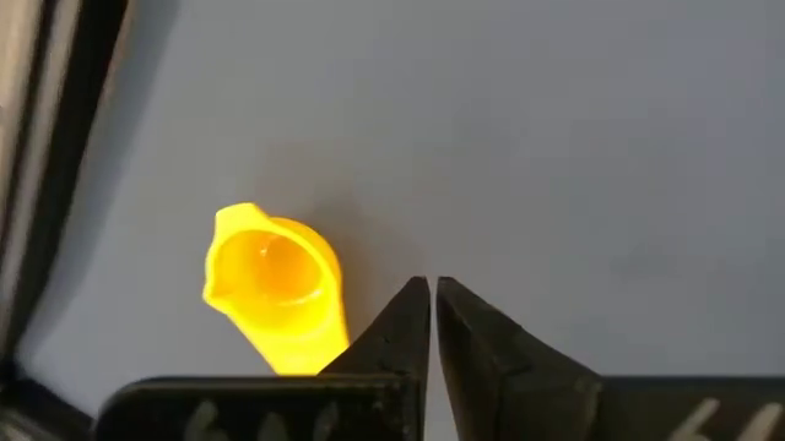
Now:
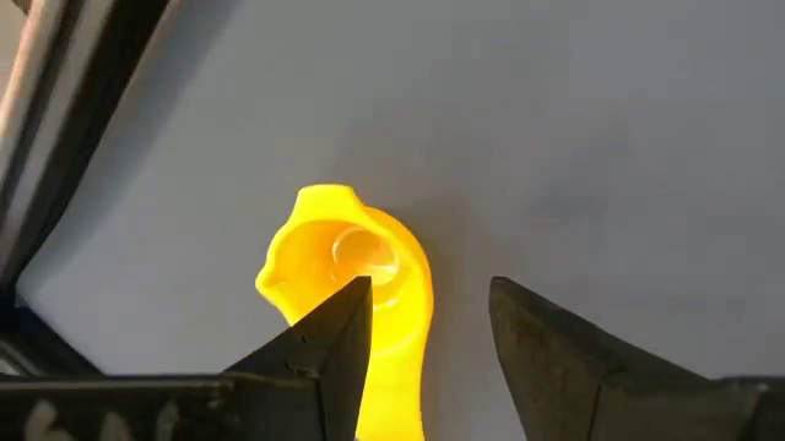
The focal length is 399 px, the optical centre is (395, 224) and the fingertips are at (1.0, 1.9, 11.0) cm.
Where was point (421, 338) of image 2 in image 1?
[338, 318]
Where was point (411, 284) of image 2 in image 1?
[326, 277]
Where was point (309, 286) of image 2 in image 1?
[250, 290]
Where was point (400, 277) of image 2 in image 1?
[316, 272]
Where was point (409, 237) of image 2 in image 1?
[315, 236]
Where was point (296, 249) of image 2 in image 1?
[230, 261]
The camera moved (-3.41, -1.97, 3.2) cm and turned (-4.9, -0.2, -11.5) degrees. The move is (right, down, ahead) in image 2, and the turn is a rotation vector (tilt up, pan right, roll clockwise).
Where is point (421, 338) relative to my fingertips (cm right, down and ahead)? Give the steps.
In image 1: (338, 318)
Lens distortion: small
Without the rotation = (338, 318) rotated by (4.9, 0.2, 11.5) degrees = (326, 270)
Parallax in x = 326 − 421 = -95 px
Pixels from centre = 326 − 395 = -69 px
Depth = (focal length × move right − pixels from centre × move ahead) ÷ parallax = (399 × (-3.41) − (-69) × 3.2) ÷ (-95) = (-1360.59 − (-220.8)) ÷ (-95) = -1139.79 ÷ (-95) = 12.0 cm
Right of the camera = (x − centre x) × depth ÷ focal length = (421 − 395) × 12.0 ÷ 399 = 0.8 cm
Down from the camera = (y − centre y) × depth ÷ focal length = (338 − 224) × 12.0 ÷ 399 = 3.4 cm
Offset = (right, down, depth) − fingertips = (0.8, 3.4, 12.0) − (1.0, 1.9, 11.0) = (-0.2, 1.5, 1.0) cm
Between the fingers? no
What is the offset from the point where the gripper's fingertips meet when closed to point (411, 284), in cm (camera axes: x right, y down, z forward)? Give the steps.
In image 1: (326, 277)
Lens distortion: small
Without the rotation = (326, 277) rotated by (4.9, 0.2, 11.5) degrees = (322, 228)
Parallax in x = 322 − 411 = -89 px
Pixels from centre = 322 − 395 = -73 px
Depth = (focal length × move right − pixels from centre × move ahead) ÷ parallax = (399 × (-3.41) − (-73) × 3.2) ÷ (-89) = (-1360.59 − (-233.6)) ÷ (-89) = -1126.99 ÷ (-89) = 12.7 cm
Right of the camera = (x − centre x) × depth ÷ focal length = (411 − 395) × 12.7 ÷ 399 = 0.5 cm
Down from the camera = (y − centre y) × depth ÷ focal length = (284 − 224) × 12.7 ÷ 399 = 1.9 cm
Offset = (right, down, depth) − fingertips = (0.5, 1.9, 12.7) − (1.0, 1.9, 11.0) = (-0.5, 0.0, 1.7) cm
Between the fingers? no
